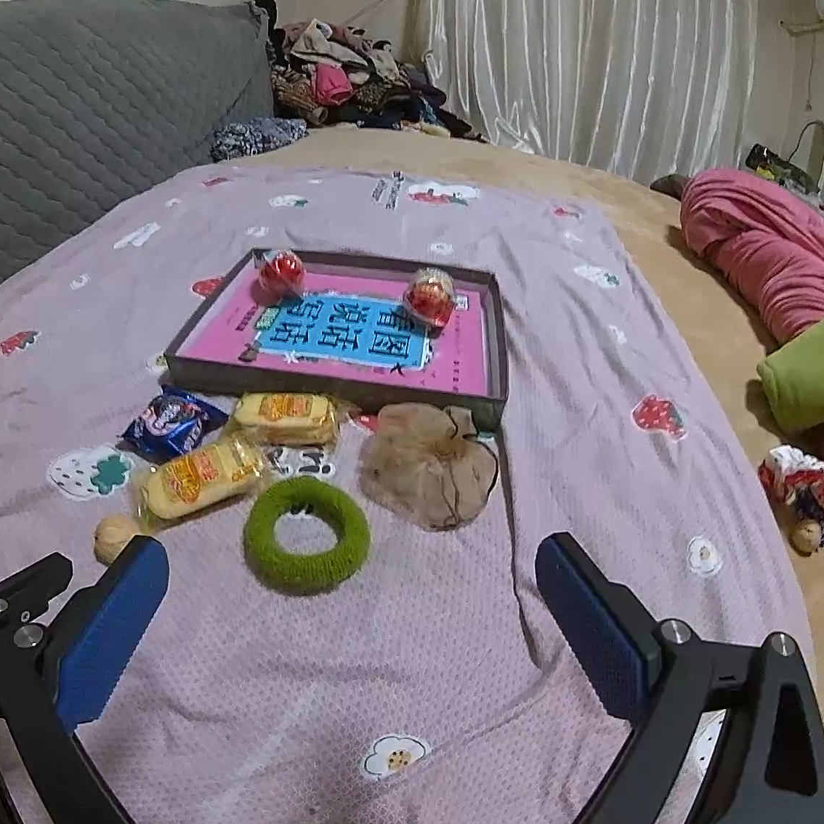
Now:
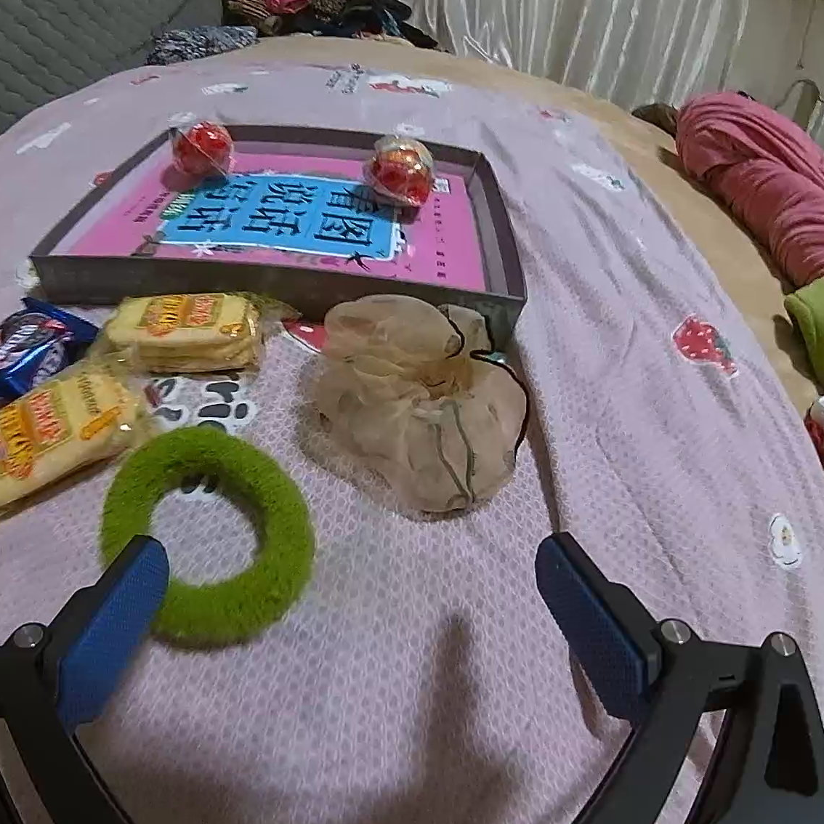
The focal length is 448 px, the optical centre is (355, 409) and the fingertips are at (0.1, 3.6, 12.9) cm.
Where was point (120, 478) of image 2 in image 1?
[257, 504]
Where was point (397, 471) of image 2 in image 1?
[417, 503]
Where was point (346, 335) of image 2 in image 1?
[389, 426]
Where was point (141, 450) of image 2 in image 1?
[267, 489]
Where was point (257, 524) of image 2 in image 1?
[337, 530]
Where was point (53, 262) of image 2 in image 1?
[183, 361]
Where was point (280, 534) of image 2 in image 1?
[352, 534]
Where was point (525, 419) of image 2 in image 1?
[495, 476]
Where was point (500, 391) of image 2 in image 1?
[479, 459]
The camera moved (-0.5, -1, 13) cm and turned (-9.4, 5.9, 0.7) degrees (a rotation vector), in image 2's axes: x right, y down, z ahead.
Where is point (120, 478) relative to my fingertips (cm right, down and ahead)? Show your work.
Same point in image 1: (257, 504)
Lens distortion: too large to triangulate
Depth by eye: about 14.4 cm
Right of the camera: about -8.5 cm
Down from the camera: about 2.5 cm
From the fingertips = (right, down, depth) - fingertips = (-8.5, 2.5, 14.4) - (0.1, 3.6, 12.9) = (-8.6, -1.1, 1.5) cm
Between the fingers? no
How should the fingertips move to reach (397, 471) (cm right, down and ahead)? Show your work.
Same point in image 1: (417, 503)
Lens distortion: small
Without the rotation = (417, 503) rotated by (9.4, -5.9, -0.7) degrees = (370, 427)
Shift in y = 427 - 471 = -44 px
Pixels from centre = 427 - 409 = 18 px
Depth = (focal length * move down - pixels from centre * move ahead) / shift = (448 * (-1) - 18 * 13) / (-44) = (-448 - 234) / (-44) = -682 / (-44) = 15.5 cm
Right of the camera = (x - centre x) * depth / focal length = (397 - 355) * 15.5 / 448 = 1.5 cm
Down from the camera = (y - centre y) * depth / focal length = (471 - 409) * 15.5 / 448 = 2.1 cm
From the fingertips = (right, down, depth) - fingertips = (1.5, 2.1, 15.5) - (0.1, 3.6, 12.9) = (1.4, -1.5, 2.6) cm
Between the fingers? no
